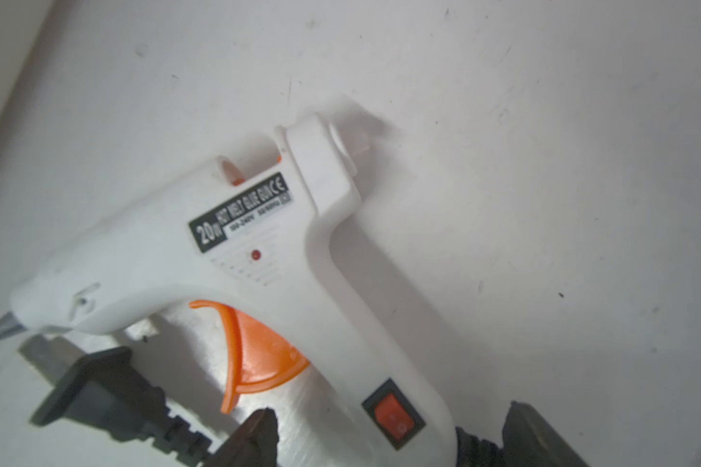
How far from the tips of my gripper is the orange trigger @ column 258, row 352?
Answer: Approximately 4.2 cm.
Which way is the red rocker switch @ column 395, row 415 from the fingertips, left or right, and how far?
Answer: 0.6 cm to the right.
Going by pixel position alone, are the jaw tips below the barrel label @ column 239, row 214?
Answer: Yes.
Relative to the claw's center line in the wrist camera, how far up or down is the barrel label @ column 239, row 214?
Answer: 5.2 cm up.
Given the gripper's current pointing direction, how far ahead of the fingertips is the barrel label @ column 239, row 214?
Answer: Approximately 1.9 cm.
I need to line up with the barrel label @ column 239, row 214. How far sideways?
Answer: 3.7 cm to the left.
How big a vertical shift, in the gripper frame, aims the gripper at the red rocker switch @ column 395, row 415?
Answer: 0.4 cm up.
